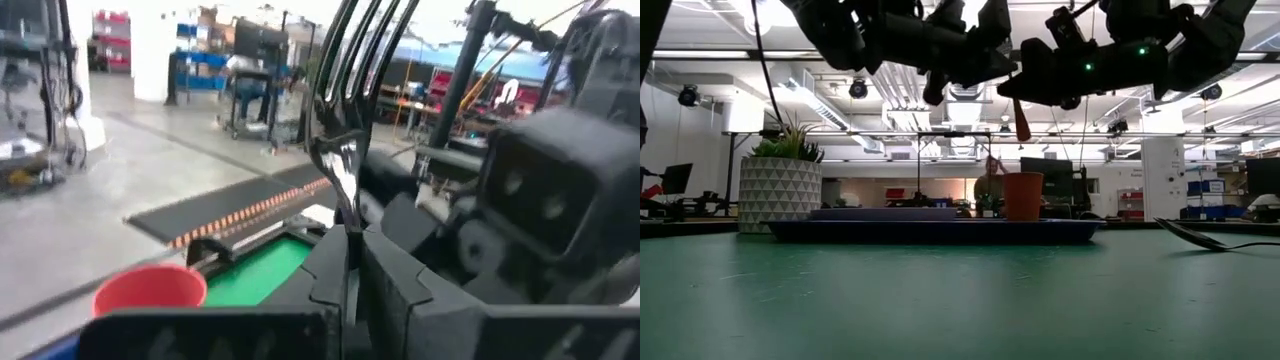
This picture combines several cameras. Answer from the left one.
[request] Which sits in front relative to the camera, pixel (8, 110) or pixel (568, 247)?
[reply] pixel (568, 247)
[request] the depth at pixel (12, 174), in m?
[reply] 2.21 meters
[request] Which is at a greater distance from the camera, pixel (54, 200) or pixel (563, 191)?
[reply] pixel (54, 200)
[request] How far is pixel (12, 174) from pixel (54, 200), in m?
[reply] 0.43 meters
